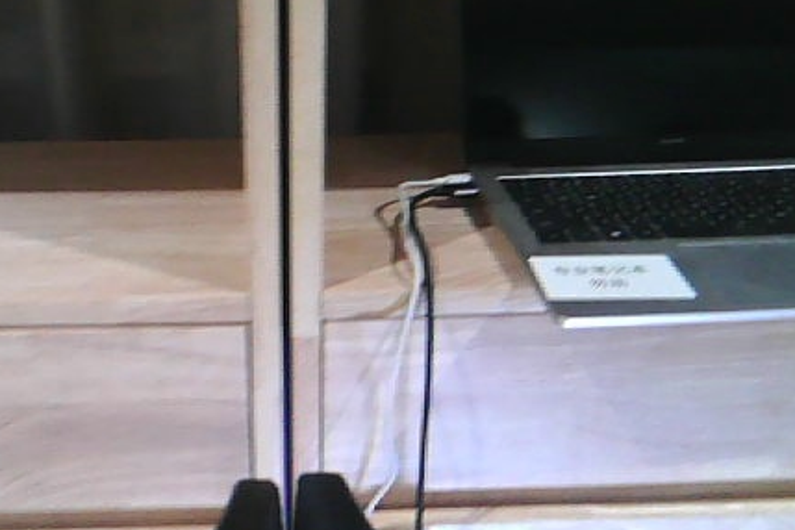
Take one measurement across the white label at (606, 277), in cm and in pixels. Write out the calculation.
Real span ≈ 8.1 cm
Opposite edges: (538, 278), (683, 276)
Apparent span = √((683 - 538)² + (278 - 276)²) = 145 px
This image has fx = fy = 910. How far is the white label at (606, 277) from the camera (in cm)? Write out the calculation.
Distance = focal length × real span / apparent span = 910 × 8.1 / 145 = 50.8 cm
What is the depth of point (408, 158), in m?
0.741
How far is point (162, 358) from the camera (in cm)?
54.9
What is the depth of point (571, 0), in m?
0.669
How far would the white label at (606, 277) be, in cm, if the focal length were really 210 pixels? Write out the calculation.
Distance = focal length × real span / apparent span = 210 × 8.1 / 145 = 11.7 cm
